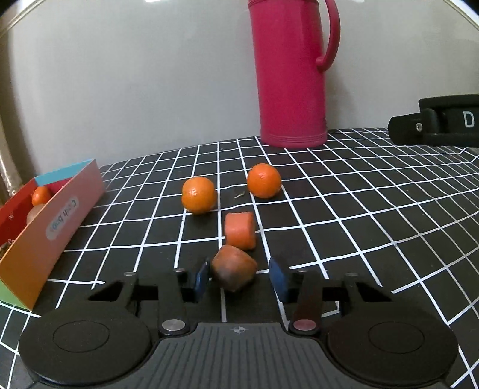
Do you see an orange chunk anywhere? yes
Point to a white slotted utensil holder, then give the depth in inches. white slotted utensil holder not found
What's the brown fruit at x=233, y=272's width? (Unit: inches) Just the number. 1.2
